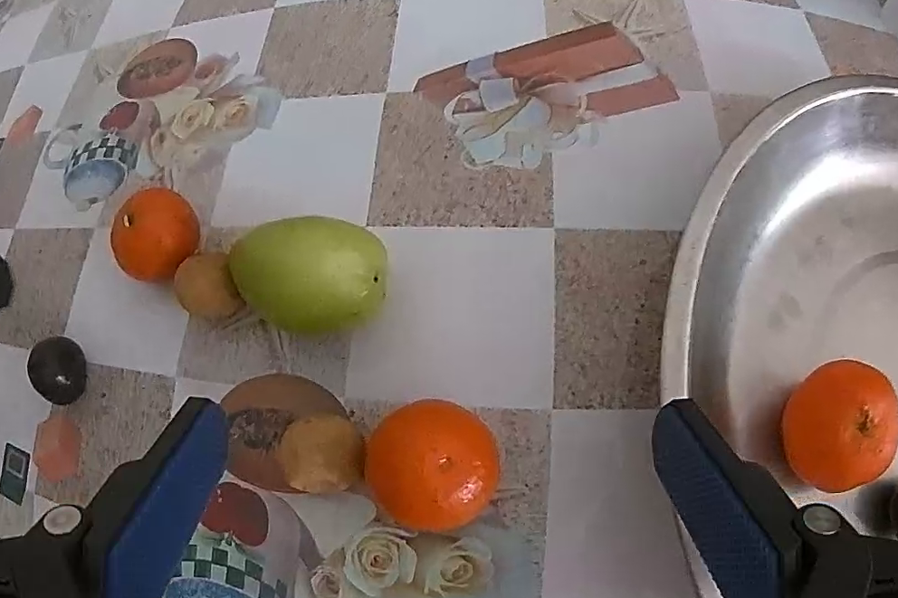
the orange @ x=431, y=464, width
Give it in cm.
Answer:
approx. 3.5 cm
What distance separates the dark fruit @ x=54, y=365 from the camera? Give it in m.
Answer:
approx. 0.173 m
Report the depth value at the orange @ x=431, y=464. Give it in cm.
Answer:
approx. 13.4 cm
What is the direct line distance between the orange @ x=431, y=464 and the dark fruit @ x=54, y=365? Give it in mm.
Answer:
approx. 150 mm
